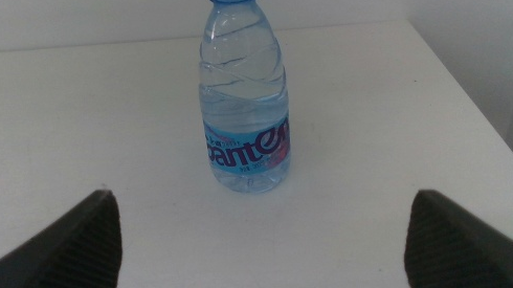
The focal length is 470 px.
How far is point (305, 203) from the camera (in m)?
0.353
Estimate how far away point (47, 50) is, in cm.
63.2
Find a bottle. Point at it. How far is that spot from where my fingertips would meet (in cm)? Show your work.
Where the fingertips would meet: at (261, 229), depth: about 11.9 cm
Bottle: at (242, 71), depth: about 31.5 cm
Ahead = object depth - fingertip depth = 31.5 - 11.9 = 19.6 cm
Right of the fingertips: about -0.1 cm
Down from the fingertips: about -5.2 cm
Distance = sqrt(ahead^2 + right^2 + down^2) = sqrt(19.6^2 + (-0.1)^2 + (-5.2)^2) = 20.3 cm
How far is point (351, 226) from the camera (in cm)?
33.0
